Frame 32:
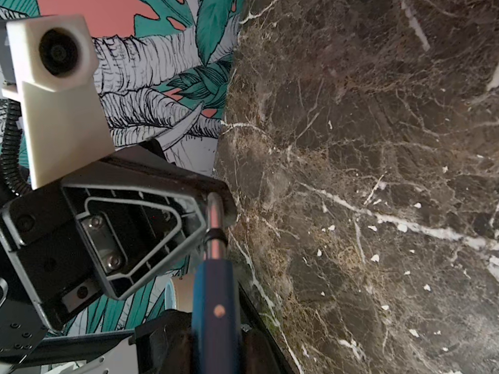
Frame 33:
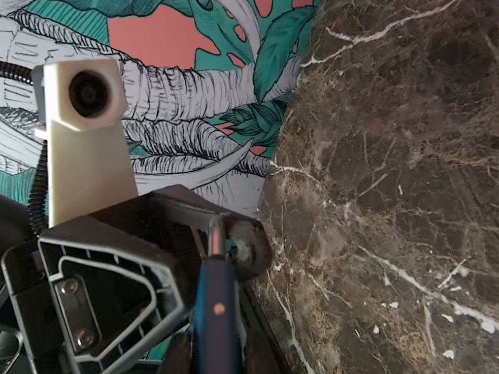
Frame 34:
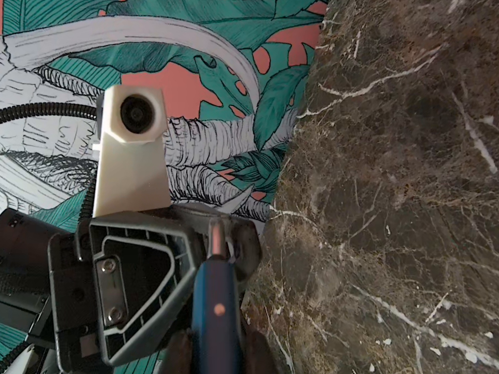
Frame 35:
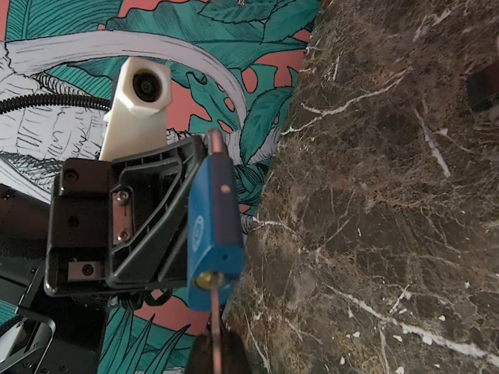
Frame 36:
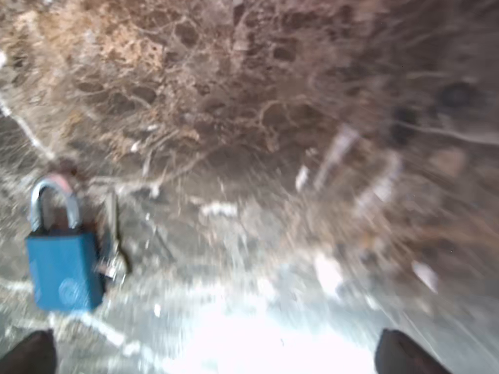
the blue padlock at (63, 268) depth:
15 centimeters.
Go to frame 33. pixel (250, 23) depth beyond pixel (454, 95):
27 centimeters.
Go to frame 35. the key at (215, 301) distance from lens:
10 centimeters.
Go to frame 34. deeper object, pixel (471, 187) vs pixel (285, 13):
Pixel (285, 13).
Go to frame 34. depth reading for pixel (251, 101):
64 centimeters.
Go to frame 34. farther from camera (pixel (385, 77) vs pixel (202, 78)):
Pixel (202, 78).
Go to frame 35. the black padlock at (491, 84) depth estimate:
28 centimeters.
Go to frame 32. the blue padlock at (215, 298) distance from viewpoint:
9 centimeters.
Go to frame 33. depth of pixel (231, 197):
66 centimeters.
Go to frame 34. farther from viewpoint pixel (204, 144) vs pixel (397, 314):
Pixel (204, 144).
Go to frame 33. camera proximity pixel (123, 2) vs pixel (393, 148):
Pixel (393, 148).
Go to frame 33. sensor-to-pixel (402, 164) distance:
33 centimeters.
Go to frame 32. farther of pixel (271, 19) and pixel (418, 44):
Pixel (271, 19).
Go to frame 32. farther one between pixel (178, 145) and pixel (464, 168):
Pixel (178, 145).
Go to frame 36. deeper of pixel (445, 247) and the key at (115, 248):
The key at (115, 248).
